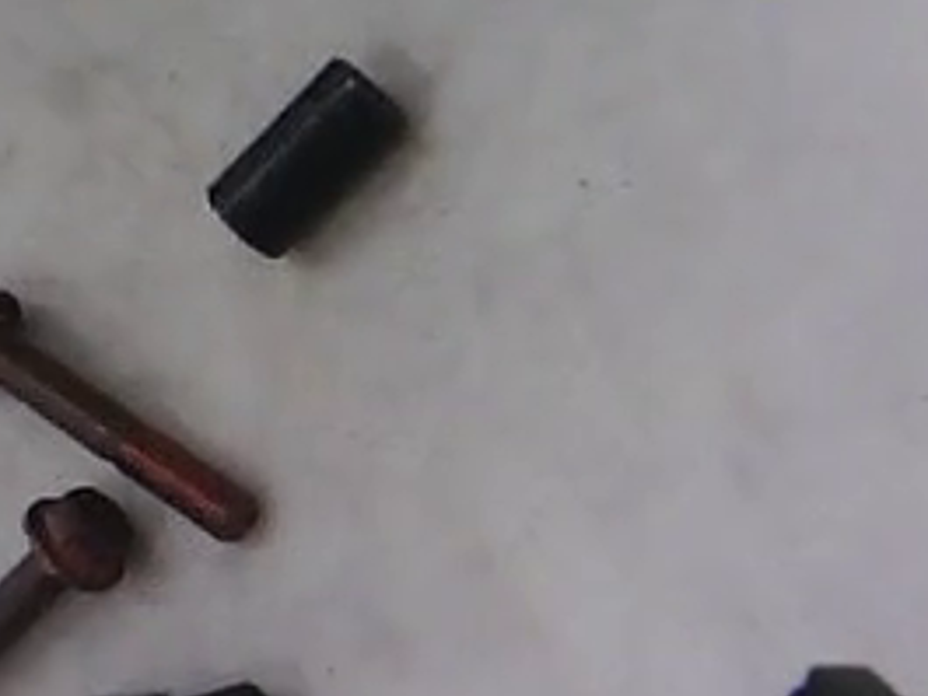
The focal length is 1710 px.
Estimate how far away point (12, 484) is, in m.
0.32
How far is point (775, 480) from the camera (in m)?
0.26
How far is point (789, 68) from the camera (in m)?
0.27
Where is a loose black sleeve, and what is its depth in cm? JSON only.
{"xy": [302, 155], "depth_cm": 28.6}
